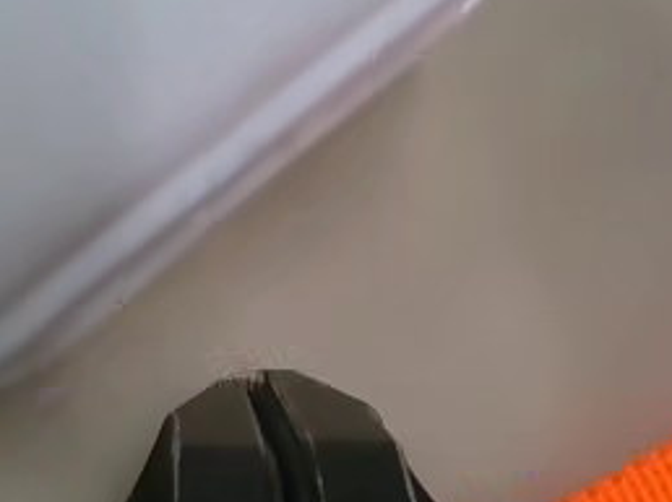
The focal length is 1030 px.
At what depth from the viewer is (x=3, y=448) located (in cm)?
7.9

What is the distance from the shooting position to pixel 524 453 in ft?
0.344

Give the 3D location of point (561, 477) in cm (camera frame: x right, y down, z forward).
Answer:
(2.2, 2.3, 10.5)

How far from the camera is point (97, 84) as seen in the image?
0.079 m

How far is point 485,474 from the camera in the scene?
10.3 centimetres

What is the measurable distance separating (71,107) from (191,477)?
3.0 centimetres

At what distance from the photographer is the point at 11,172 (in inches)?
2.99

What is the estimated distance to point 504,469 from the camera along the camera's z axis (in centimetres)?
10.4

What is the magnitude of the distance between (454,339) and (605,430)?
0.019 m

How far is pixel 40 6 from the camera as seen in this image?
79 mm

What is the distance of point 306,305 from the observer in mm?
96

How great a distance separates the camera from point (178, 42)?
0.082 m

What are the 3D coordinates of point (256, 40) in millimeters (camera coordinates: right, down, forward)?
(-7, -17, 85)

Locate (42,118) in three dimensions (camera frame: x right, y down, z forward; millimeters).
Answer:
(-22, -10, 77)
